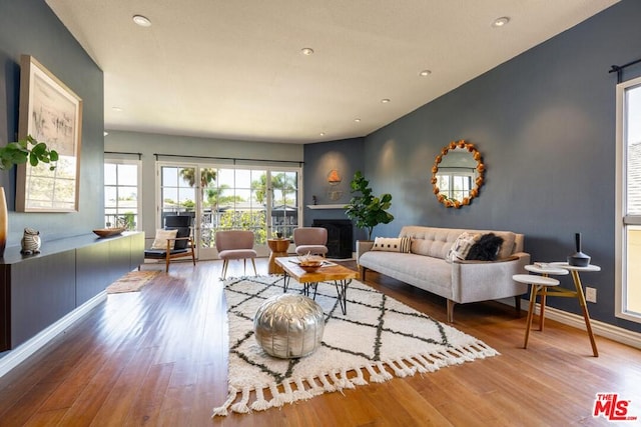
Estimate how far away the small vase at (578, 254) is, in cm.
221.3
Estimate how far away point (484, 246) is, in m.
2.916
